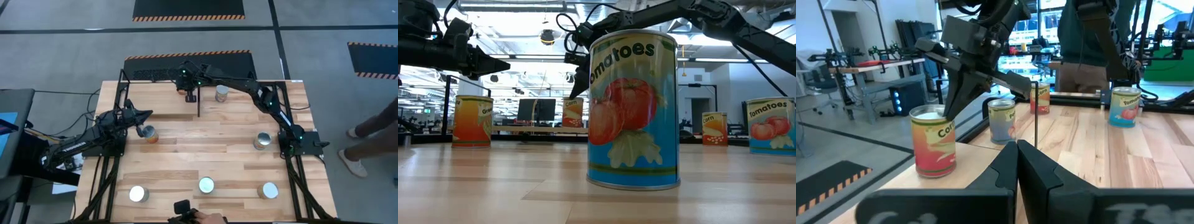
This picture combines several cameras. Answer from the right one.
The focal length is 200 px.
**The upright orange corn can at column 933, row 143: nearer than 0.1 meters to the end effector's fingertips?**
No.

